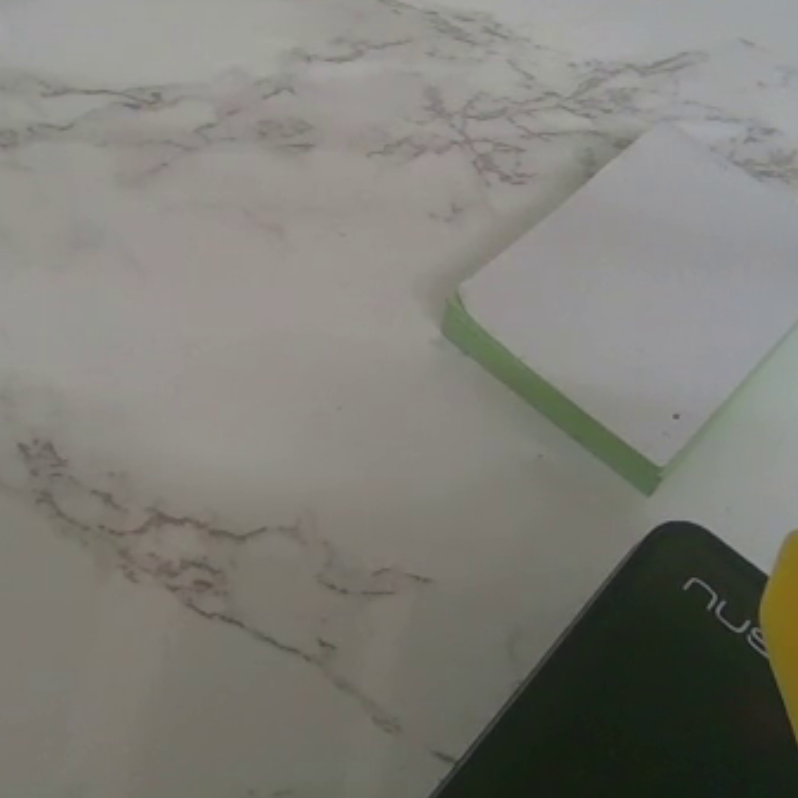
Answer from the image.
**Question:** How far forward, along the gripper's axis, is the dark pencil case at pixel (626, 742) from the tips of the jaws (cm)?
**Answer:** Estimated 2.0 cm.

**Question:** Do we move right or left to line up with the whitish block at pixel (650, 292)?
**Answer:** Hmm, right.

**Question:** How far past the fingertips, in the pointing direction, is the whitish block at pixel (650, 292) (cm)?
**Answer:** The whitish block at pixel (650, 292): 10.4 cm.

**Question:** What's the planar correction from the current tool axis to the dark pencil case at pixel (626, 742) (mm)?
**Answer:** You'd move 45 mm right and 41 mm down.

